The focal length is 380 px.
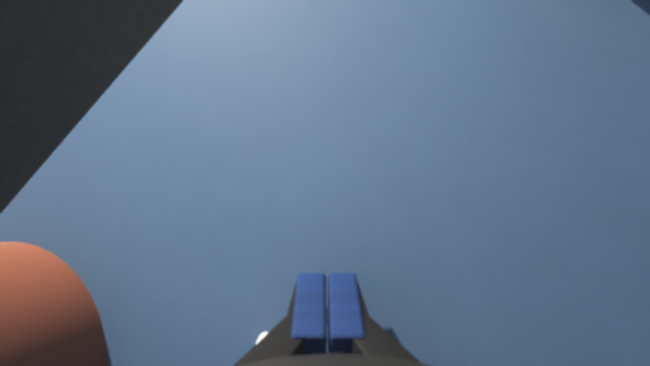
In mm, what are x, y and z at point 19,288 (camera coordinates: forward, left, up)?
(134, 108, -37)

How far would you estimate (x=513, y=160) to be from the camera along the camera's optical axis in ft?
0.42

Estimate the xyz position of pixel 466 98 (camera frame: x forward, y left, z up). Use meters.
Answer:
(0.131, -0.049, 0.030)

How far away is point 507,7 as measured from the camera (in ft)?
0.43

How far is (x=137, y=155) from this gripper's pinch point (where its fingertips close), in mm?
97

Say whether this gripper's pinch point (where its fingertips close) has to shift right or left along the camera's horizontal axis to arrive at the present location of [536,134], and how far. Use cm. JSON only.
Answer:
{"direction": "right", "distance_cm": 7.0}

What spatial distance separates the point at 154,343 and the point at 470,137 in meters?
0.14

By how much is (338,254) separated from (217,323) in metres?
0.05

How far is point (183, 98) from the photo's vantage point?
15.3 centimetres

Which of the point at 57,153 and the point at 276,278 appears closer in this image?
the point at 276,278

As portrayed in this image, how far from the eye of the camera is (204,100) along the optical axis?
0.15 metres

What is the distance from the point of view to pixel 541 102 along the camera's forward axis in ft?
0.41

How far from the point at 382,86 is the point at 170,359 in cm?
13.2

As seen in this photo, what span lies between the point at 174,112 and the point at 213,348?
9.4cm

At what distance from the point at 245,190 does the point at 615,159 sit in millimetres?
127

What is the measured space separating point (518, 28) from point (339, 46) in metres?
0.06

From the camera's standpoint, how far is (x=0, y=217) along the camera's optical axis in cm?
16.7

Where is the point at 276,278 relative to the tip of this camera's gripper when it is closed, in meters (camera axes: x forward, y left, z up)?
(0.013, 0.019, 0.003)

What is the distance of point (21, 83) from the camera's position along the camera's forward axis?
3.922ft

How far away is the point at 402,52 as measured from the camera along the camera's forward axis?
0.14 meters

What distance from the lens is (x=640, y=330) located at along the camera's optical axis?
4.59 inches

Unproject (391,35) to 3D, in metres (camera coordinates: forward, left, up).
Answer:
(0.138, -0.024, 0.054)
